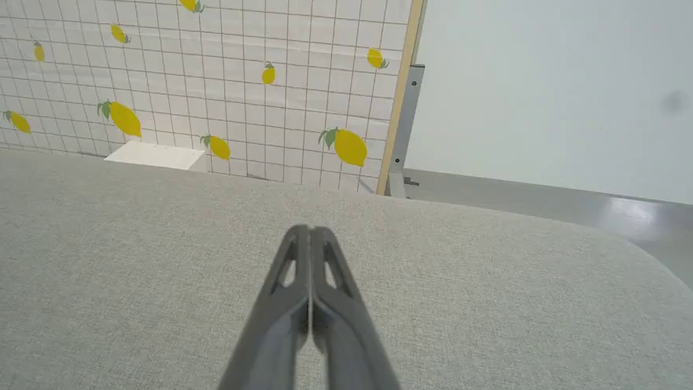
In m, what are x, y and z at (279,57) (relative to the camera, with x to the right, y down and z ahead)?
(-0.151, -0.310, 0.865)

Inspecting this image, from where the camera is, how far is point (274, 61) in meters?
0.871

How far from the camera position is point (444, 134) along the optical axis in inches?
44.91

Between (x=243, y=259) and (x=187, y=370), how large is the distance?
0.109m

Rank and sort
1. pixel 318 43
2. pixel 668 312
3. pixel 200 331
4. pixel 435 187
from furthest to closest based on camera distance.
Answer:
1. pixel 435 187
2. pixel 318 43
3. pixel 668 312
4. pixel 200 331

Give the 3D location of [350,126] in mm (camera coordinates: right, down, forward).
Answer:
(7, -162, 938)

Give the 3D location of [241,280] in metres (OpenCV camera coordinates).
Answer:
(-0.085, 0.069, 0.305)

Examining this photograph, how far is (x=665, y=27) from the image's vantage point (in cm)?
97.2

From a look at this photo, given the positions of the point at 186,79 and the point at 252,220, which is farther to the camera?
the point at 186,79

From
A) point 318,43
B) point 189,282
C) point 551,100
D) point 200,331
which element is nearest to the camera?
point 200,331

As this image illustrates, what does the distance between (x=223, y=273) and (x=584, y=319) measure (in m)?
0.285

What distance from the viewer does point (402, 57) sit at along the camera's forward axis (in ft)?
2.796

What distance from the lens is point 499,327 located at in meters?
0.302

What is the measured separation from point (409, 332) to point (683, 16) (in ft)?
3.635

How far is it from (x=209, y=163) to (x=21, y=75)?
55.7cm

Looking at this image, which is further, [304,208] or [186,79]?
[186,79]

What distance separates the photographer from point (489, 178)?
120.3 centimetres

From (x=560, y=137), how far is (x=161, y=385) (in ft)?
3.822

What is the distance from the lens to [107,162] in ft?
1.483

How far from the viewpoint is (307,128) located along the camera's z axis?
947mm

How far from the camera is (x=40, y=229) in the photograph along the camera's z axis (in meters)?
0.324

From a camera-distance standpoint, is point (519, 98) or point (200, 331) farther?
point (519, 98)

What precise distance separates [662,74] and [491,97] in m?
0.394
